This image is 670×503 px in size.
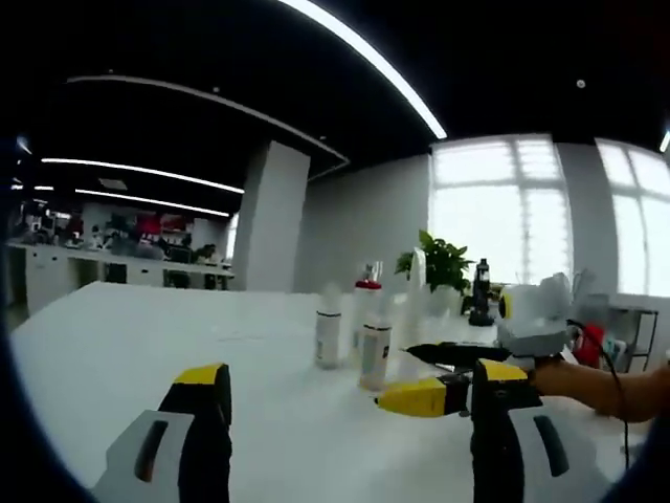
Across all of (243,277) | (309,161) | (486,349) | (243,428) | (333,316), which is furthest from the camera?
(309,161)

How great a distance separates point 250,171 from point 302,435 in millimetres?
3460

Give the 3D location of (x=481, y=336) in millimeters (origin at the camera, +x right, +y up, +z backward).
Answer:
(376, -204, -511)

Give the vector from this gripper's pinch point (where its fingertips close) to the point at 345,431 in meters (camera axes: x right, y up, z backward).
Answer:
(0.002, -0.102, -0.035)

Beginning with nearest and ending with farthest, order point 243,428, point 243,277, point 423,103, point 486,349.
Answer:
1. point 243,428
2. point 486,349
3. point 423,103
4. point 243,277

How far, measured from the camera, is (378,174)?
9.658ft

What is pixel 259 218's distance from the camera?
258.1 cm

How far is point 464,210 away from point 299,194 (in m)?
2.161

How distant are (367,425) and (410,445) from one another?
48 millimetres

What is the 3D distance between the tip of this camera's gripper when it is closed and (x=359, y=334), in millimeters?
261

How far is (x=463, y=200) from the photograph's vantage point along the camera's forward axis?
2.176 meters

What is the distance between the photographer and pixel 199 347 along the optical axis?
0.909 ft

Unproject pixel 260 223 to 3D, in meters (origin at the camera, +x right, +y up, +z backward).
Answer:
(-1.077, 0.497, -2.598)

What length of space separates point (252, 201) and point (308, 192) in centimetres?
155.9

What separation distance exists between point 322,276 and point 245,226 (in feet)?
4.598

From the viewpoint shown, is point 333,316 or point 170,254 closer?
point 333,316

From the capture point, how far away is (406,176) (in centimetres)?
263.6

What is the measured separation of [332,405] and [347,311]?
0.609 m

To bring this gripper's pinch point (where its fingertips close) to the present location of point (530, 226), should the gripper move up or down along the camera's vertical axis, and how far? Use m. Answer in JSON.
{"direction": "up", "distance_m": 0.422}

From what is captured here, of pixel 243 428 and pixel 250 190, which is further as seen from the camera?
pixel 250 190

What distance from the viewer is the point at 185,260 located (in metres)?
3.329

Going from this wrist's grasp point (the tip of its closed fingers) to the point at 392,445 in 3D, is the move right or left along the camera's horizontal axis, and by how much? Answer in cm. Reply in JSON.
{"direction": "right", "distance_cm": 4.2}

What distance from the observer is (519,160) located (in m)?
1.705

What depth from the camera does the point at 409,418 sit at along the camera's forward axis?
0.181 m

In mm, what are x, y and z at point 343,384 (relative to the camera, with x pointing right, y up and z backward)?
(-3, -155, -256)

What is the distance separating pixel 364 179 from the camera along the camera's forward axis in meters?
3.108

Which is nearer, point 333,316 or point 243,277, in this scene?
point 333,316
